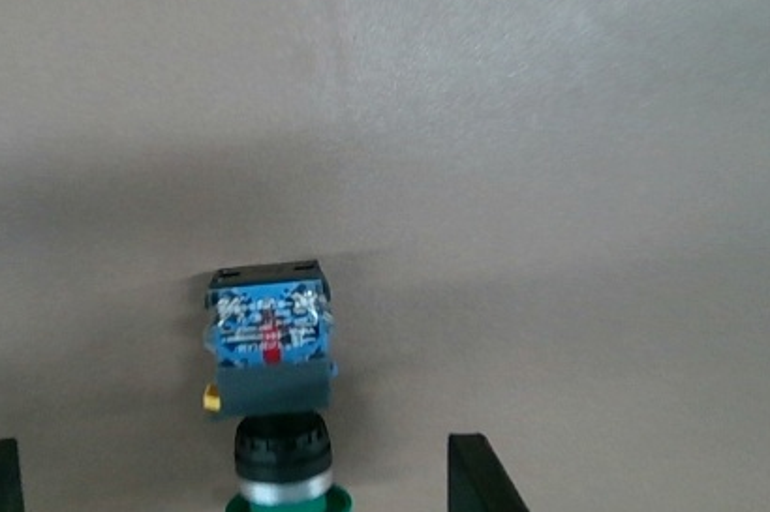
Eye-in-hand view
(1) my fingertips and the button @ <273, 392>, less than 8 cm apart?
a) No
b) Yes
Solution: b)
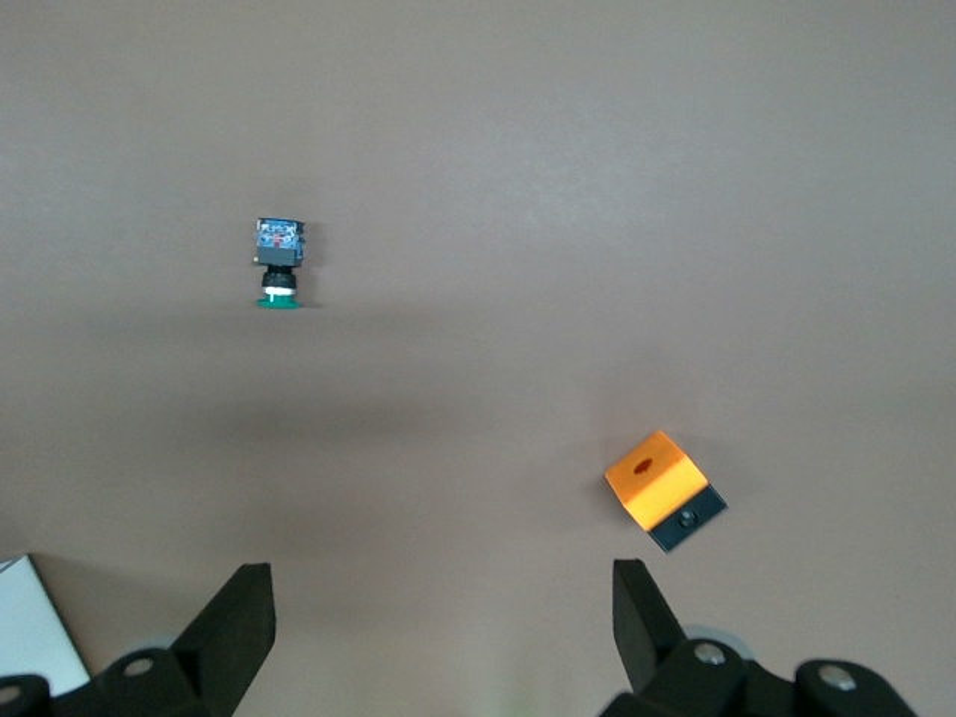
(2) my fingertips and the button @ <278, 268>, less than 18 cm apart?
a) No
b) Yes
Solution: a)
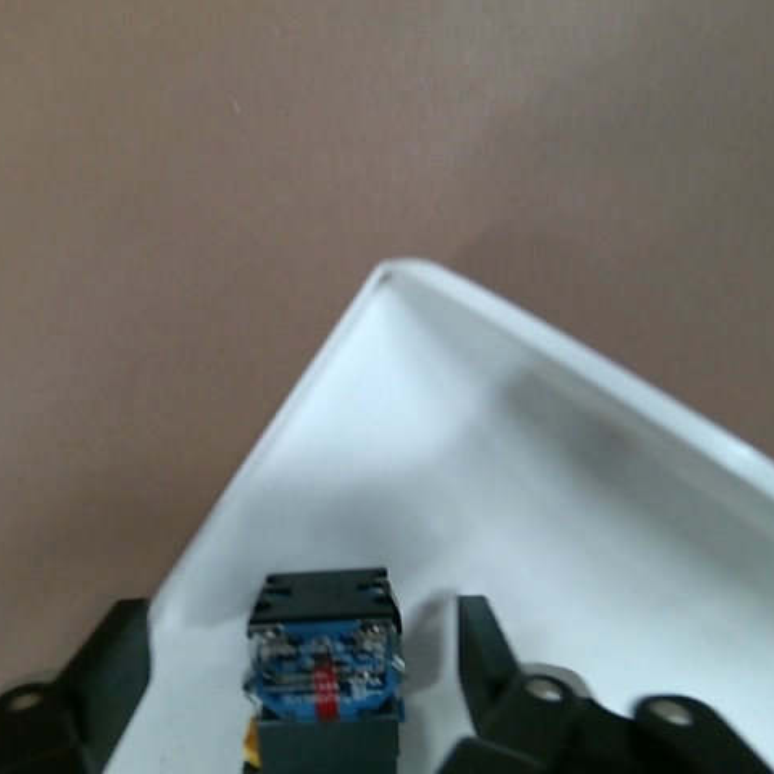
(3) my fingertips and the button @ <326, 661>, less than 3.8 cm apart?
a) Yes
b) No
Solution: a)
